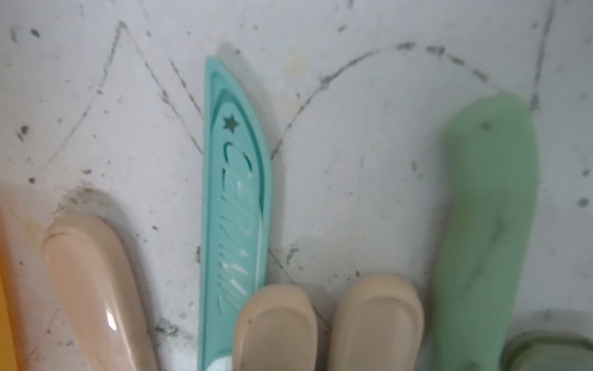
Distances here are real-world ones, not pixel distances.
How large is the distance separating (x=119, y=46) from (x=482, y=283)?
11.0 centimetres

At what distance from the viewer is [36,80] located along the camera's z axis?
0.287ft

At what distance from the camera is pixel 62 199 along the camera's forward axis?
0.093 meters

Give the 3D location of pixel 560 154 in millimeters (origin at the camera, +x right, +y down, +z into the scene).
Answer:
(64, -7, 86)

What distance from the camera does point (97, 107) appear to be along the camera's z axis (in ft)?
0.289

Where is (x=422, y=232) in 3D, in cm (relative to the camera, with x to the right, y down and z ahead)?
(3.4, 1.2, 9.0)

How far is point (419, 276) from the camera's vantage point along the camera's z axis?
0.092 meters

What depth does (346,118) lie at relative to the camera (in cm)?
8.6

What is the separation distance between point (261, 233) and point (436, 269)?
0.158ft

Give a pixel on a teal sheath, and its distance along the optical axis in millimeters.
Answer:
[235, 210], 86 millimeters

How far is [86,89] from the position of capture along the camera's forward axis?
0.287ft

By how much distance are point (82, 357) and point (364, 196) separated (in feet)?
0.357

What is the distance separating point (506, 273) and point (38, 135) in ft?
0.434

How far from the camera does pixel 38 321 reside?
100 mm

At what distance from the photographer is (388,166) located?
8.8 cm

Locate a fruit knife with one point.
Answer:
(275, 329)
